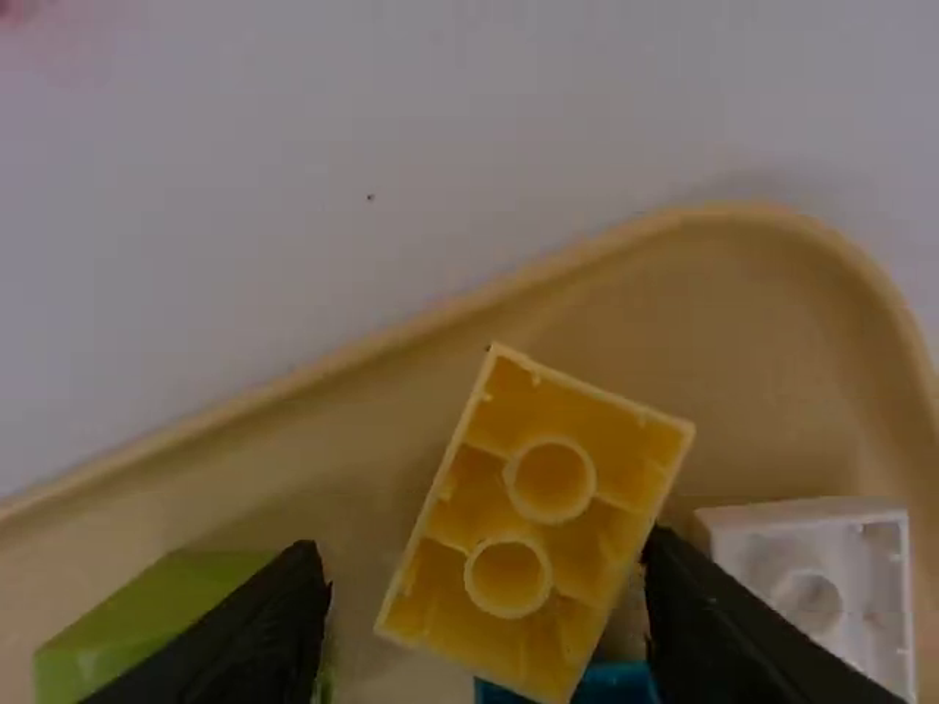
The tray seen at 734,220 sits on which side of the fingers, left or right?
right

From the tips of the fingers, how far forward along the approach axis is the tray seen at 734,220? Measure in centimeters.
3.1 cm

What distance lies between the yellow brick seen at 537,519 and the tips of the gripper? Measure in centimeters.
2.2 cm

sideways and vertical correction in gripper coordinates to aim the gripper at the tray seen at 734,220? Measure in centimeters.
right by 4.4 cm / up by 5.0 cm

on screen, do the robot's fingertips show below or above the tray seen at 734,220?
below

